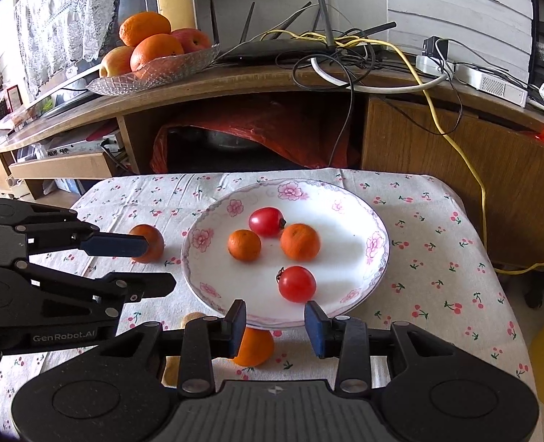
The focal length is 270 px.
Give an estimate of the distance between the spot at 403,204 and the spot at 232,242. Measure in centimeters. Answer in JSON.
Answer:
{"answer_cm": 20.1}
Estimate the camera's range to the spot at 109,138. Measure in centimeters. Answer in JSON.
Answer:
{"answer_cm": 43.1}
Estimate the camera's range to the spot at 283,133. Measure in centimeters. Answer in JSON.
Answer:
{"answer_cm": 41.7}
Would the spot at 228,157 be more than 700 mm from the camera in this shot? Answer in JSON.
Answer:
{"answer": false}
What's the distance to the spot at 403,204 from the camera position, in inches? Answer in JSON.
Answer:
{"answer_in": 11.4}
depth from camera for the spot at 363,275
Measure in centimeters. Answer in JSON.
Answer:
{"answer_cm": 20.4}
